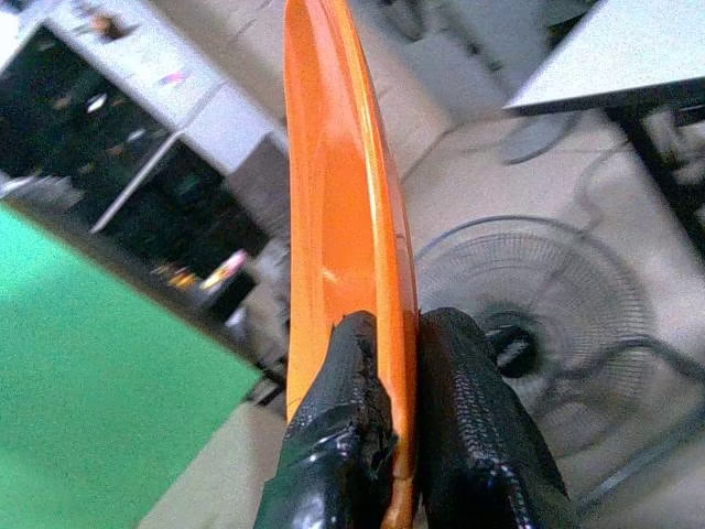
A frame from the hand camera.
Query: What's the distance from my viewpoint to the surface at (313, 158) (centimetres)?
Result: 19.1 cm
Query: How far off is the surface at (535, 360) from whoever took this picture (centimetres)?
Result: 80.2 cm
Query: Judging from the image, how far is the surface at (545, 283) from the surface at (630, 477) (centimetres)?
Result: 40.5 cm
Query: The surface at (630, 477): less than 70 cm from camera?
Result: nope
